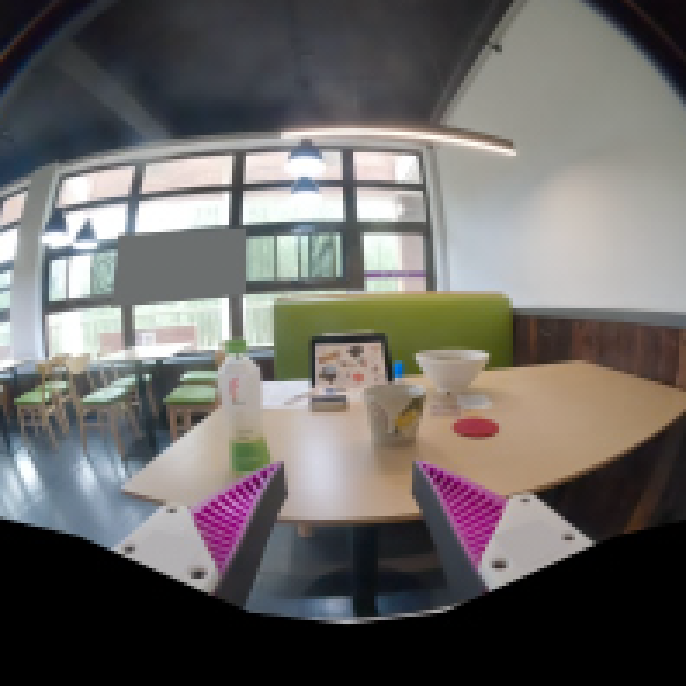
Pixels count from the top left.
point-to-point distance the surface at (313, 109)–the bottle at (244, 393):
3.53 m.
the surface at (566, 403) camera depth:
0.55 m.
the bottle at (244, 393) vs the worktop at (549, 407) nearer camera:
The bottle.
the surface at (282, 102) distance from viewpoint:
2.46 m.
